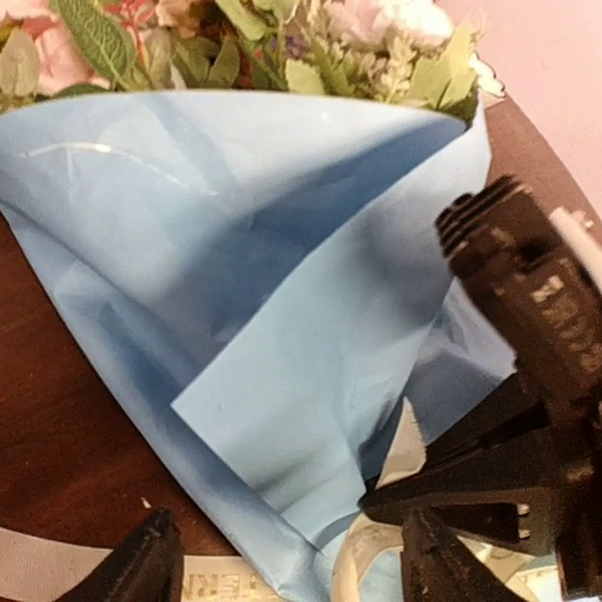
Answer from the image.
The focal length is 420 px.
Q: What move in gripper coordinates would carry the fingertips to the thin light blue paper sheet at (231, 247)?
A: left: 0.022 m / up: 0.047 m / forward: 0.081 m
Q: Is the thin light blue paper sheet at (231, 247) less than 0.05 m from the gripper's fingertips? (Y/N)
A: N
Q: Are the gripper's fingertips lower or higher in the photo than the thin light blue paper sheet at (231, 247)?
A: lower
